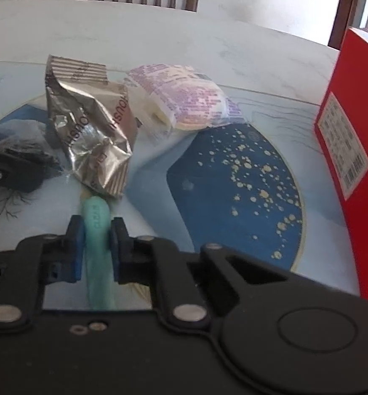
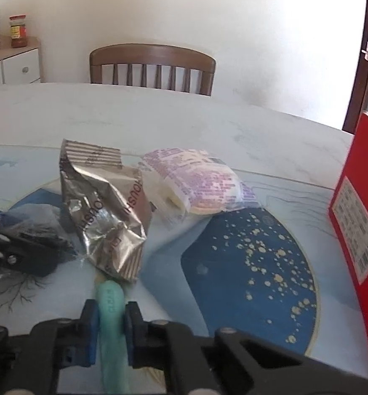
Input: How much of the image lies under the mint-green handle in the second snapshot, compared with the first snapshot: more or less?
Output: Less
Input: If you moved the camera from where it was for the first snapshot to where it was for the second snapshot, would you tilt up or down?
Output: Up
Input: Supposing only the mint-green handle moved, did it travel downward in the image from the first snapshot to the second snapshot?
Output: Yes
